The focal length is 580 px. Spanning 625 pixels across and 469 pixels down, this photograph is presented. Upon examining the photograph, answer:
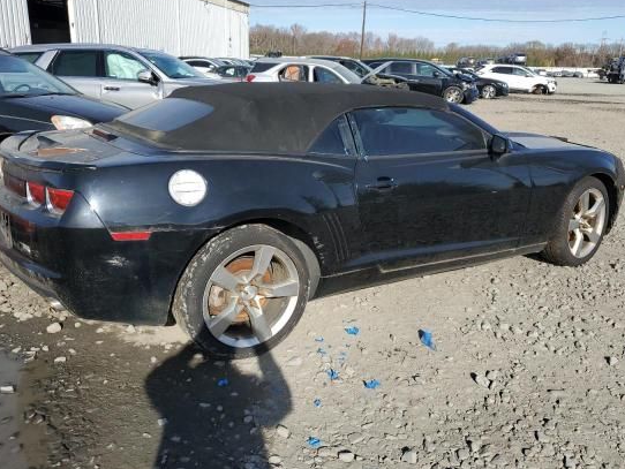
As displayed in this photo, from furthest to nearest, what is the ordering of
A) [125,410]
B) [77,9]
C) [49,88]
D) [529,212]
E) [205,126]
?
[77,9]
[49,88]
[529,212]
[205,126]
[125,410]

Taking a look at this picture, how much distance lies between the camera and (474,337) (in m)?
3.63

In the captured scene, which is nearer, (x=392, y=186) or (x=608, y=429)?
(x=608, y=429)

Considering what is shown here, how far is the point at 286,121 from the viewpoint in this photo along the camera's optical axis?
3405mm

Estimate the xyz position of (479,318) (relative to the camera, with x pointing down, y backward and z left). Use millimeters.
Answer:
(556, -3864, -1102)

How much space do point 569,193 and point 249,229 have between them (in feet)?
8.72

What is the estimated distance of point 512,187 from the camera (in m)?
4.08

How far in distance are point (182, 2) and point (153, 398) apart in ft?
100

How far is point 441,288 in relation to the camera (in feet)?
14.1

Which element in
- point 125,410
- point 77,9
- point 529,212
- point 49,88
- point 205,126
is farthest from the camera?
point 77,9

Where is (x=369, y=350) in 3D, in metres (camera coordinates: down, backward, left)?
(0.68, -3.41, -0.33)

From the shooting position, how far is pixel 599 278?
4.58 m

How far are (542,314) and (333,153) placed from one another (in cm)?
182

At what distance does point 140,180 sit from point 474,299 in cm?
250

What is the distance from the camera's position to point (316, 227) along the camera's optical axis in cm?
330

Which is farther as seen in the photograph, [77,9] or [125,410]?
[77,9]

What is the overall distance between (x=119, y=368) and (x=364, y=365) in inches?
52.5

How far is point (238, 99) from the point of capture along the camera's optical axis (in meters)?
3.48

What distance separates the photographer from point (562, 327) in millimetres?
3763

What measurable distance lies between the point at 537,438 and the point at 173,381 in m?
1.79

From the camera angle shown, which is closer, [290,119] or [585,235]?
[290,119]

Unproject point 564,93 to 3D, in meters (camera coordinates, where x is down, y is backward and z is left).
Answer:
(-7.77, -32.04, -13.91)

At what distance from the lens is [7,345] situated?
3279 mm
